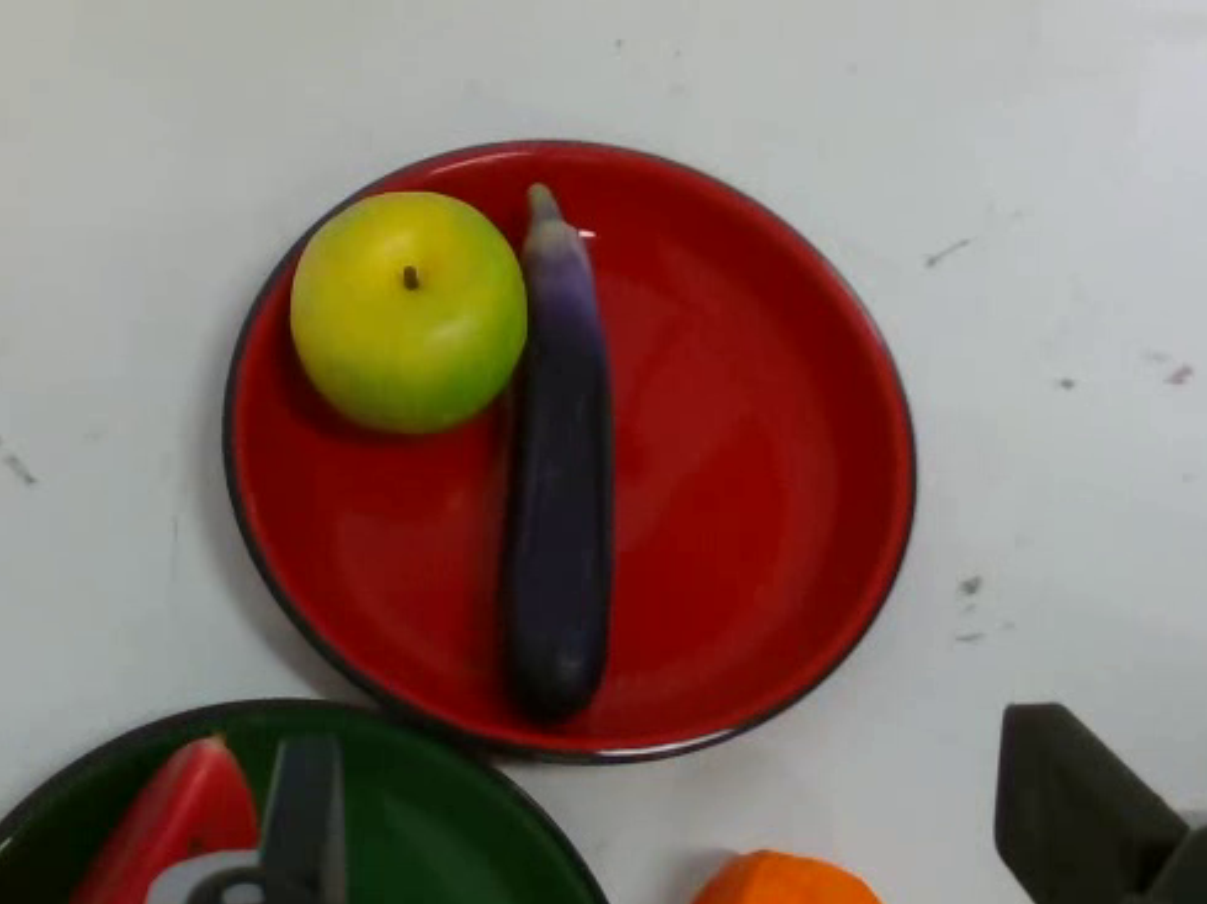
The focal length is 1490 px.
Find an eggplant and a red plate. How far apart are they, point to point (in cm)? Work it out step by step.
Eggplant: pixel (557, 565), depth ≈ 48.1 cm
Red plate: pixel (764, 461), depth ≈ 54.4 cm
Gap in the image plane ≈ 9.0 cm
Depth gap = 54.4 - 48.1 = 6.3 cm
Total distance = √(gap in the image plane² + depth gap²) = √(9.0² + 6.3²) = 11.0 cm
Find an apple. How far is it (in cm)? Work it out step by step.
Position in the image: (410, 301)
Edges: (408, 193), (408, 432)
Apparent size = 432 - 193 = 239 px
Real size ≈ 8.1 cm
Depth = focal length × real size / apparent size = 1490 × 8.1 / 239 = 50.5 cm
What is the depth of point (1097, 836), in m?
0.16
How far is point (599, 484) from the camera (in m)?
0.49
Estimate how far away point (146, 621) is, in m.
0.51
